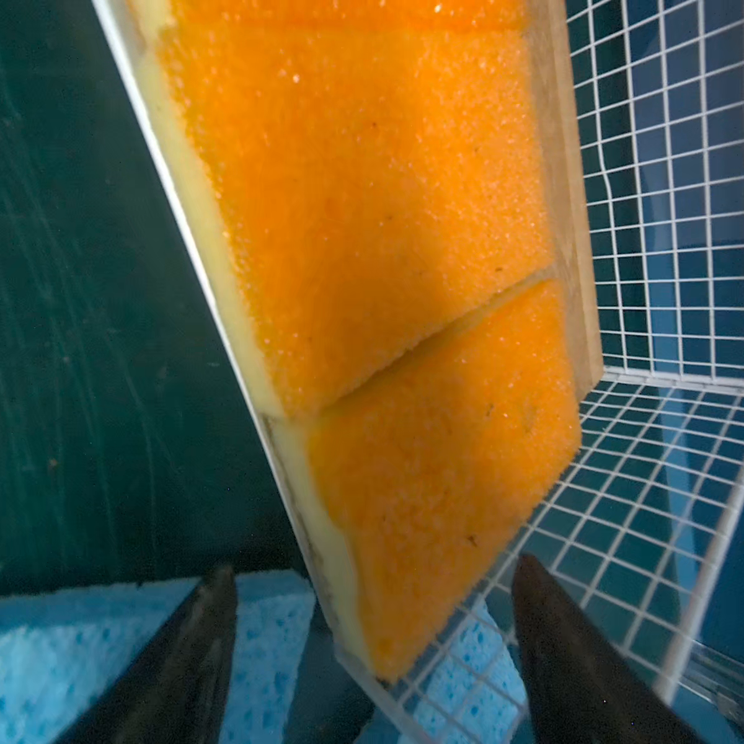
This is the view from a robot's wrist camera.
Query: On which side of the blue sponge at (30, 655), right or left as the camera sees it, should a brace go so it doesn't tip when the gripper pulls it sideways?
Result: right
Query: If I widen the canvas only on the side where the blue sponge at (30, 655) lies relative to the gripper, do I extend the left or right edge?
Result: left
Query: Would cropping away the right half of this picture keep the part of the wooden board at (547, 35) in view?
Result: no
